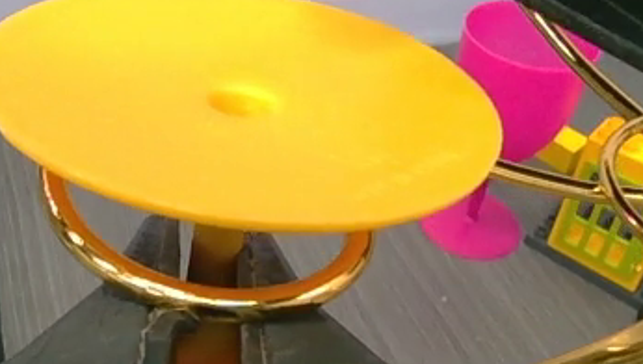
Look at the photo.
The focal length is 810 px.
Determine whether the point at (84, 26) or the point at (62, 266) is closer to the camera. point at (84, 26)
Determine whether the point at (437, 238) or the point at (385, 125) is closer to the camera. point at (385, 125)
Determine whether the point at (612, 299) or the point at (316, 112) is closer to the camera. point at (316, 112)
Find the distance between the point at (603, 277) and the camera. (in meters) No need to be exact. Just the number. 0.58
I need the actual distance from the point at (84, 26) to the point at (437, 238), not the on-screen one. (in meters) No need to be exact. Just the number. 0.50
